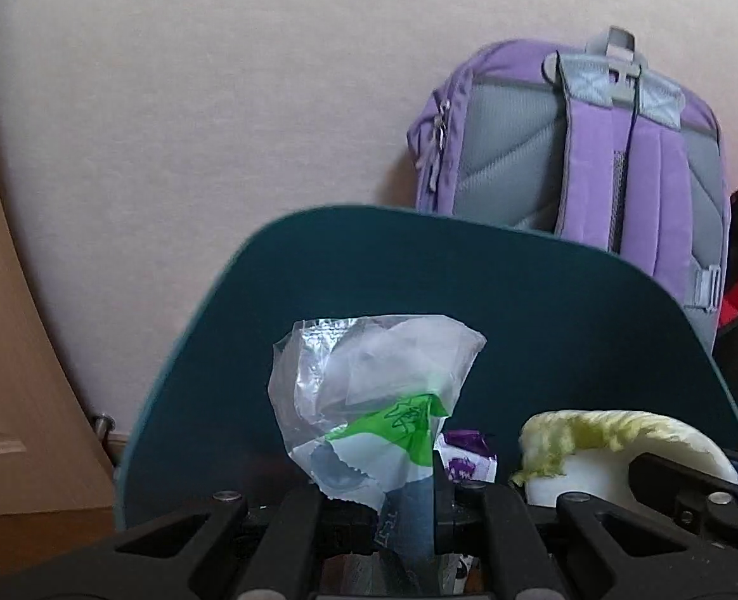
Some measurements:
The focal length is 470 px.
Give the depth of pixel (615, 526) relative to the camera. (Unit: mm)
I'd estimate 77mm.
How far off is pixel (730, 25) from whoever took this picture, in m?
I'd say 0.355m.
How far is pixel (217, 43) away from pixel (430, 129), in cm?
Best guess: 22.4cm.
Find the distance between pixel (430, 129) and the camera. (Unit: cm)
Depth: 38.8cm.
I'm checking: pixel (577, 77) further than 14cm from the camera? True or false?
True.
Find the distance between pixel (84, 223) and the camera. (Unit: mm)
About 499mm.
